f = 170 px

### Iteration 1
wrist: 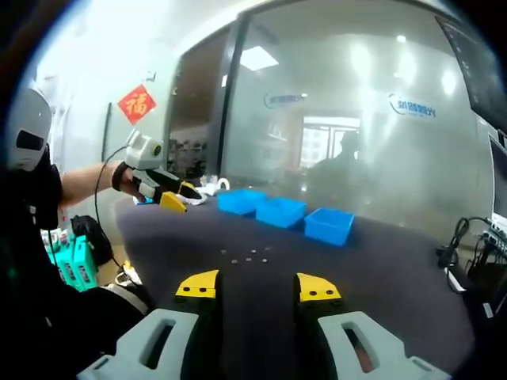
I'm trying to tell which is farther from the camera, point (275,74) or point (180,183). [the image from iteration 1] Point (275,74)

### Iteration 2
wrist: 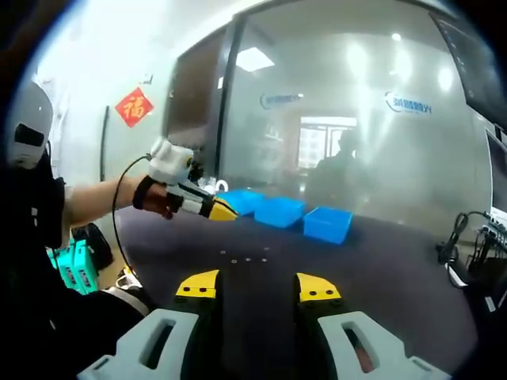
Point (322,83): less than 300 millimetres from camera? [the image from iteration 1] No
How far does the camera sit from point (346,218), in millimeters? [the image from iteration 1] 482 millimetres
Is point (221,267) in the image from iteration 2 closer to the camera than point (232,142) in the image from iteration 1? Yes
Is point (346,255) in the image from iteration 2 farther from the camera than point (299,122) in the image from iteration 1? No
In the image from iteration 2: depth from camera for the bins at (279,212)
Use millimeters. 469 millimetres
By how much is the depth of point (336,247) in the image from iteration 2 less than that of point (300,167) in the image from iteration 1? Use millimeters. 414 millimetres
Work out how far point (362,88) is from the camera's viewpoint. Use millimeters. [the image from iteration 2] 536 millimetres
